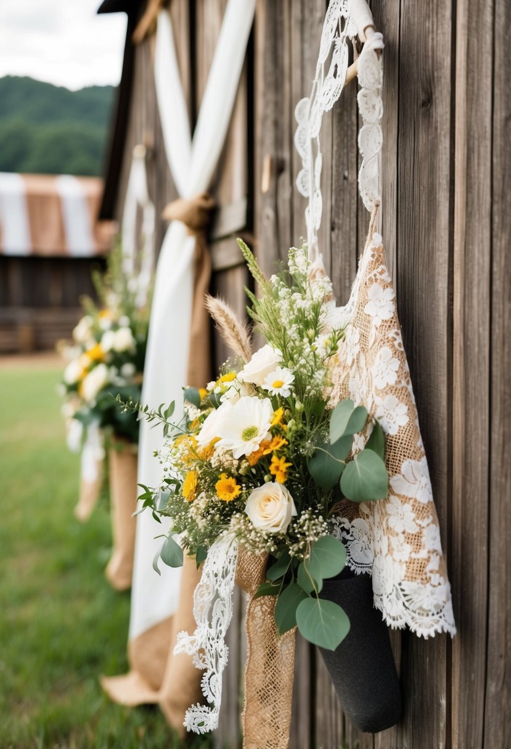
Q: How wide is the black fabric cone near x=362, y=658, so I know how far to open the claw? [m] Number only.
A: 0.09
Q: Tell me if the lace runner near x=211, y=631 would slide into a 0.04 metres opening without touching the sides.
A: No.
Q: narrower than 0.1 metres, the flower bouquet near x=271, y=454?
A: No.
